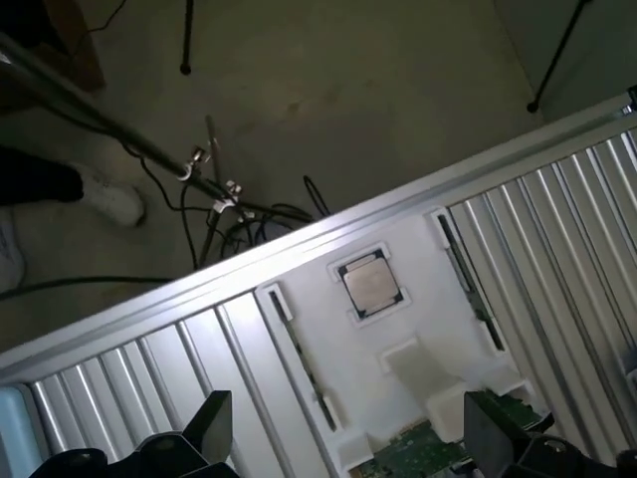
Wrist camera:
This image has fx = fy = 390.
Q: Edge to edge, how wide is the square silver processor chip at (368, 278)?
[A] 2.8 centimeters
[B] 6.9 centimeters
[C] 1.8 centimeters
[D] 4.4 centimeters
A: [D] 4.4 centimeters
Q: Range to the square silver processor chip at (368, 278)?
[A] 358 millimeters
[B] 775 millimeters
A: [A] 358 millimeters
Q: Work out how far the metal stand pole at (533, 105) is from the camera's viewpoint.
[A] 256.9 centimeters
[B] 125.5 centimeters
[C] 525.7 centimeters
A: [B] 125.5 centimeters
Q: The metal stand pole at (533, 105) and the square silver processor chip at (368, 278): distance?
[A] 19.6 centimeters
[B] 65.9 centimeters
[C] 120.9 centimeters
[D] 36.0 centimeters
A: [C] 120.9 centimeters
